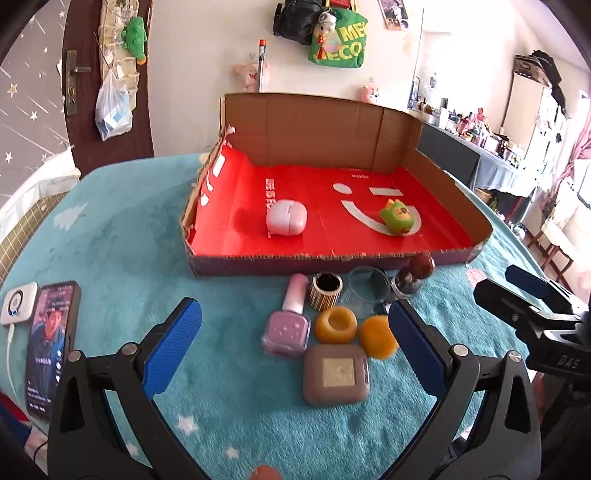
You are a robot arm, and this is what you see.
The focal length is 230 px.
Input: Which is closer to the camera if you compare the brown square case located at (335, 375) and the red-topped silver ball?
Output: the brown square case
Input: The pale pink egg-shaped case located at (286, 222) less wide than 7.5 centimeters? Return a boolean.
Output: true
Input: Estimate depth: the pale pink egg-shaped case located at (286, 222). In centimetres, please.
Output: 25.0 centimeters
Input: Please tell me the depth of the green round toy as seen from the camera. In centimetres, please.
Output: 27.0 centimeters
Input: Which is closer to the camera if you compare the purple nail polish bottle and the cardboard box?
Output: the purple nail polish bottle
